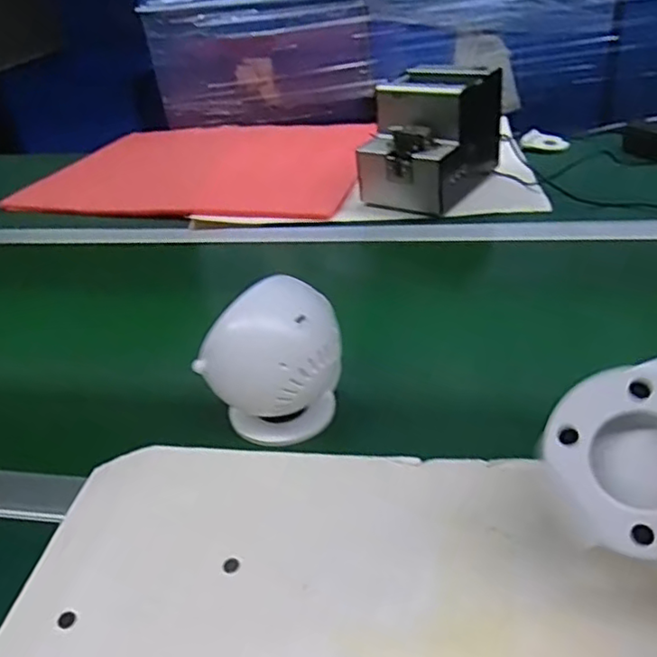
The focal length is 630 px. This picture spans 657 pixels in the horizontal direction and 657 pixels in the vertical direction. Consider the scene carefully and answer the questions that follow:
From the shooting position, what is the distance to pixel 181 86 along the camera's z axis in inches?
47.36

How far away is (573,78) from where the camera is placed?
108.8 centimetres

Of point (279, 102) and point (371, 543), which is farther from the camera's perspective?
point (279, 102)

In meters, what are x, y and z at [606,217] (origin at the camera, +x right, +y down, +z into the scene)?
(0.351, -0.140, 0.793)

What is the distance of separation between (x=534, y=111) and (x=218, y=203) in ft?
1.898

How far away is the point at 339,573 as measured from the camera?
0.398 m

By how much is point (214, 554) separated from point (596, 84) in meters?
1.038

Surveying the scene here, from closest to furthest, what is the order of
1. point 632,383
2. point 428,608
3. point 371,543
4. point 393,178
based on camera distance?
point 632,383
point 428,608
point 371,543
point 393,178

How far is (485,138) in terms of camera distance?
34.84 inches

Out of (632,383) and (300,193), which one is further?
(300,193)

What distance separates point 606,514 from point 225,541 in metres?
0.241

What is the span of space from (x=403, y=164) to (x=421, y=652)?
59.6 cm

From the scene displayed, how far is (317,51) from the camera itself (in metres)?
1.127

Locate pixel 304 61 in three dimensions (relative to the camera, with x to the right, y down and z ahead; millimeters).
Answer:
(-43, -483, 1140)

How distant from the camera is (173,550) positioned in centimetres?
41.9

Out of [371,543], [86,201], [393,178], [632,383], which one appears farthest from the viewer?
[86,201]

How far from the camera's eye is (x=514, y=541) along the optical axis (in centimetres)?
39.9

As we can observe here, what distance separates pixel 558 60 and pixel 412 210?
18.69 inches

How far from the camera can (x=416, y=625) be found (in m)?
0.367

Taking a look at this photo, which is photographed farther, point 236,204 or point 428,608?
point 236,204

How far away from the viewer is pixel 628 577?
0.372 metres

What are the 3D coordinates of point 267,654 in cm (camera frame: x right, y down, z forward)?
(-3.4, 18.5, 35.6)

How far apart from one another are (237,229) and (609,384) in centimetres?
63.5
